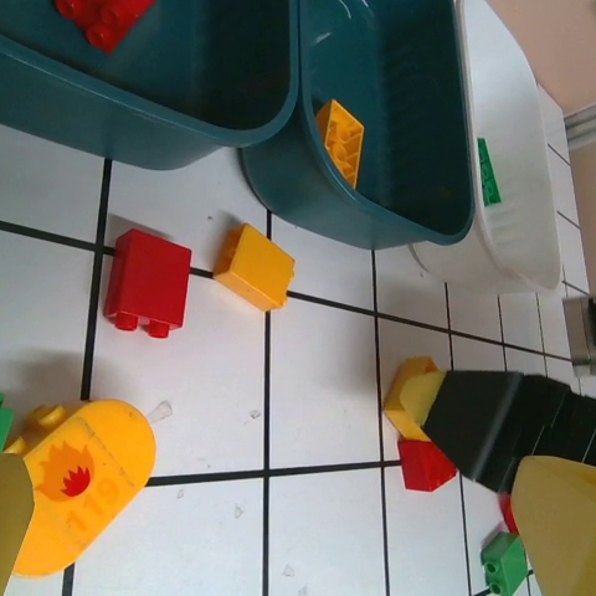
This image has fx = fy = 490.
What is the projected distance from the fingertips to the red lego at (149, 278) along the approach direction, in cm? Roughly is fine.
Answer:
13 cm
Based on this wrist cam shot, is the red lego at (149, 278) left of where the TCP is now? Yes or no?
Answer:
Yes
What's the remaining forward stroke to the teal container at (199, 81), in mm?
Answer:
219 mm
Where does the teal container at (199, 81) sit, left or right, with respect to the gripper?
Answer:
Left
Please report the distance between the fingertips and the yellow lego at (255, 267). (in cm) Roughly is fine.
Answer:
17 cm
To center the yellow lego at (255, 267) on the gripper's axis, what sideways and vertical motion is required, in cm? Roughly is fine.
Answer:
Left 1 cm; down 3 cm
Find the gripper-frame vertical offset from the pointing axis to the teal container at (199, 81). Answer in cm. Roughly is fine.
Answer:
Up 6 cm
